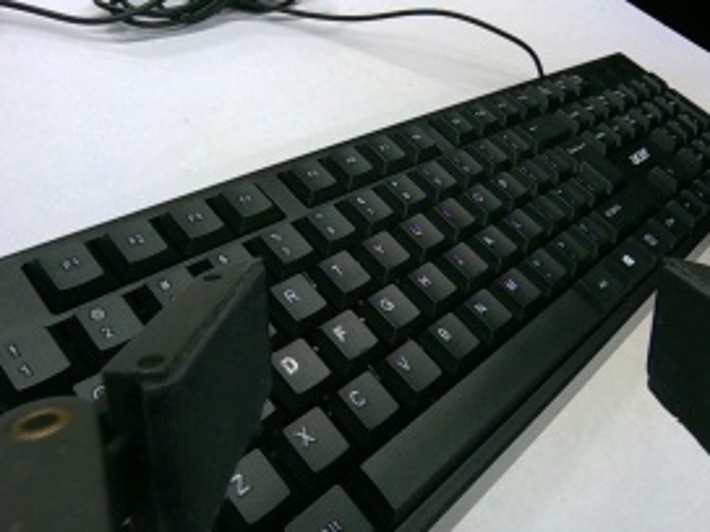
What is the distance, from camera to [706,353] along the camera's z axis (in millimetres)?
79

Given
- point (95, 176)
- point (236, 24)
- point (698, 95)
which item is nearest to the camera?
point (95, 176)

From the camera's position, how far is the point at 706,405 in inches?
3.14

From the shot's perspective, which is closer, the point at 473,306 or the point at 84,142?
the point at 473,306

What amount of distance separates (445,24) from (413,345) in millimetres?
284

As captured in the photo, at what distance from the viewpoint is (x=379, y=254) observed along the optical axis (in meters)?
0.193

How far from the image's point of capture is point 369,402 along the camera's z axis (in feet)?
0.520

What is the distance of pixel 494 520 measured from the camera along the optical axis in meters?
0.164

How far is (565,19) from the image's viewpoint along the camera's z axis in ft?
1.467

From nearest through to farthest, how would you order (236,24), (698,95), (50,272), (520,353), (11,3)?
(50,272) < (520,353) < (11,3) < (236,24) < (698,95)

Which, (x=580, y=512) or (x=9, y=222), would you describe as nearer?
(x=580, y=512)

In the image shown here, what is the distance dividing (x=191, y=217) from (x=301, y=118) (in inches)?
4.19

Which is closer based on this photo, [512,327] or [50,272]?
[50,272]

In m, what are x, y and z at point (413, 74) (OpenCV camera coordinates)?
(0.035, -0.112, 0.326)

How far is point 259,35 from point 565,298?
218 millimetres

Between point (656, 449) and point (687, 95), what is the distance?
1.091 ft

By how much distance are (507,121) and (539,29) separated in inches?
7.44

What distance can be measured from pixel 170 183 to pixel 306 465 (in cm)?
12.8

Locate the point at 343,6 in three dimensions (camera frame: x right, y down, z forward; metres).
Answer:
(-0.007, -0.166, 0.359)

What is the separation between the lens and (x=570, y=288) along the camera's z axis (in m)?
0.208

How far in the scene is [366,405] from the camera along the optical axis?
15.8 cm

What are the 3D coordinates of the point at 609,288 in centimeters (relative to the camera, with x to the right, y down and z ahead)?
(10.0, 0.9, 21.4)

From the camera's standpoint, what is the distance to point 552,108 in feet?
0.990
